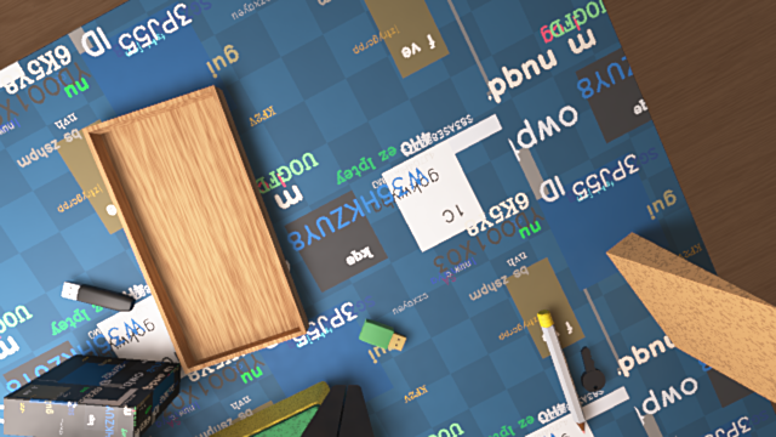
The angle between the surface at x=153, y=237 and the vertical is 90 degrees.
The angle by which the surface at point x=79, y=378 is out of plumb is 0 degrees.
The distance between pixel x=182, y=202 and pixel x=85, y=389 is 15 cm.
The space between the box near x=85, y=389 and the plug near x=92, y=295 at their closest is 4 cm.
